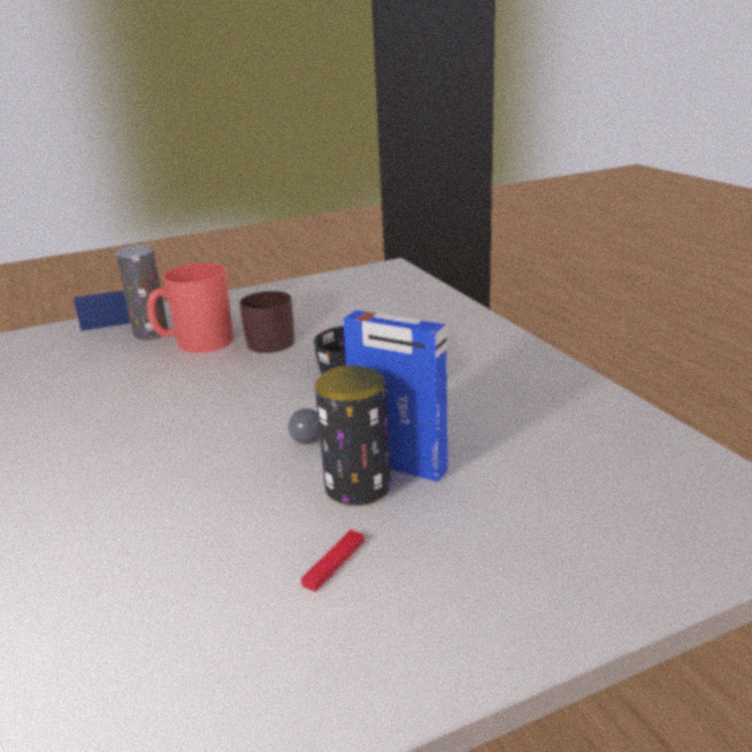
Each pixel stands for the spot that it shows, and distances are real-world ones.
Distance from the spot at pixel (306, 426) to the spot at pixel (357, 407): 149 mm
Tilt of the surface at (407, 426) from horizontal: 90 degrees
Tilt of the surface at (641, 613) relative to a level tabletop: 0 degrees
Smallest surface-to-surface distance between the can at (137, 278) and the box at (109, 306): 34 mm
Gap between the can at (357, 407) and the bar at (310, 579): 42 mm
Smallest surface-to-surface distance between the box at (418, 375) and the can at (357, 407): 10 mm
